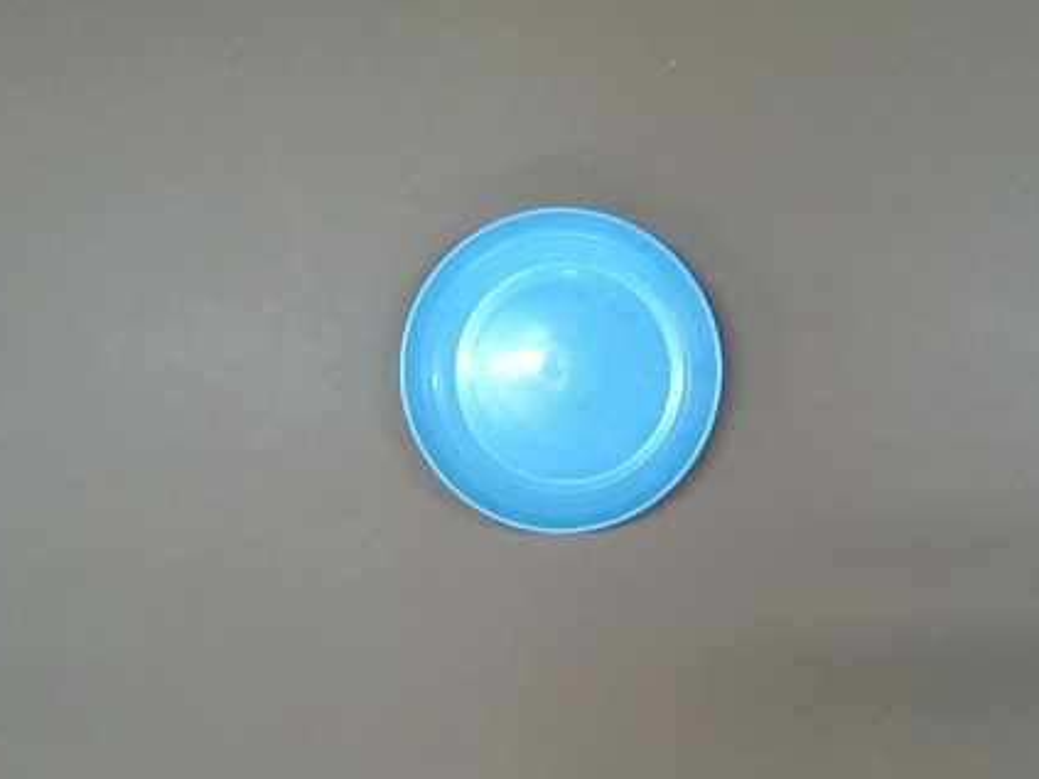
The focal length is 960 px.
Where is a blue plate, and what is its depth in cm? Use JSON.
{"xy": [561, 350], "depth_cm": 60.5}
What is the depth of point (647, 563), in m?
0.623
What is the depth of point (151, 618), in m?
0.638
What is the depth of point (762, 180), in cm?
59.7
